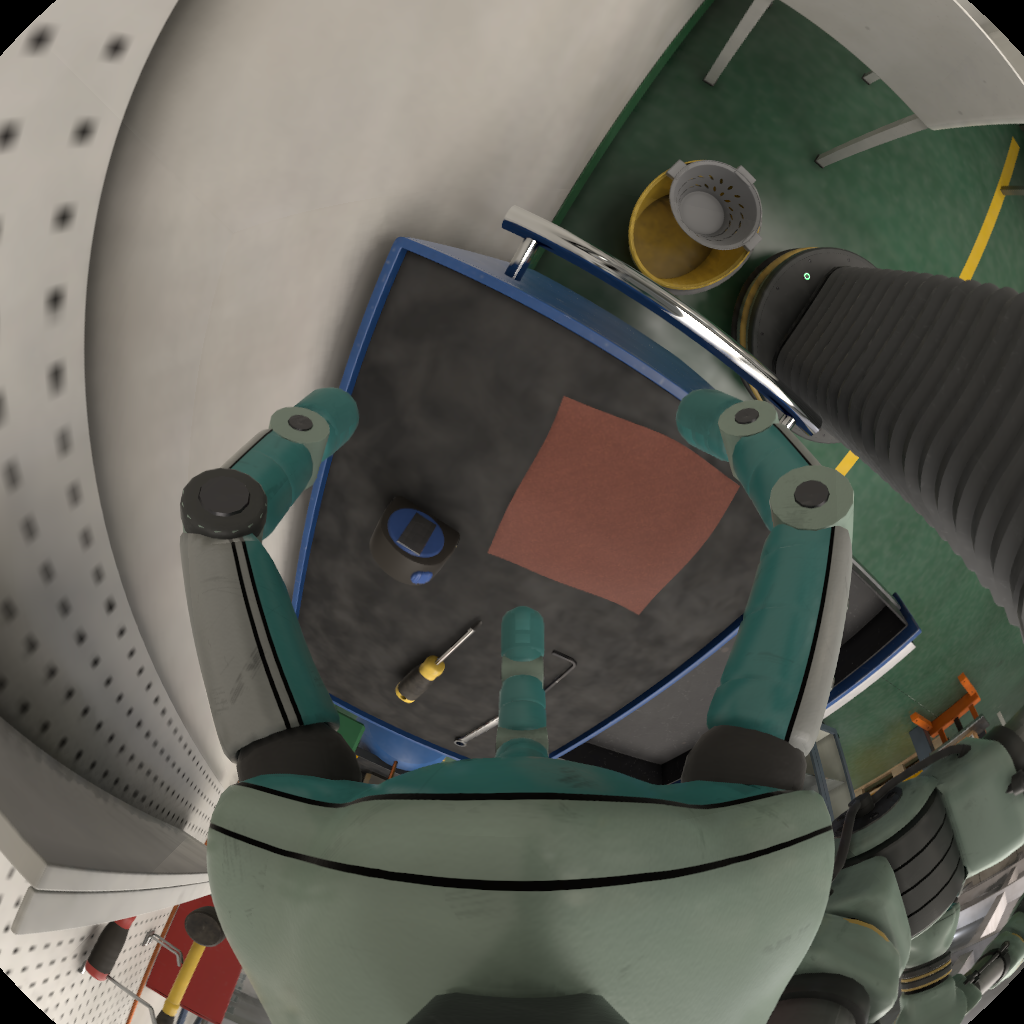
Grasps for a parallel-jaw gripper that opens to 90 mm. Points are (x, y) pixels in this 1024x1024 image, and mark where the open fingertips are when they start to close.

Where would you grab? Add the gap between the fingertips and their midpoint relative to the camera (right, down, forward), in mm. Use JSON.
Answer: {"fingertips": [[423, 648], [454, 666]], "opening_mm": 46, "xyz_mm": [-90, 181, 486]}

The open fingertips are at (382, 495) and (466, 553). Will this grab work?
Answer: No

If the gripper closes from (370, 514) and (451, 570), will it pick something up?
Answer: Yes

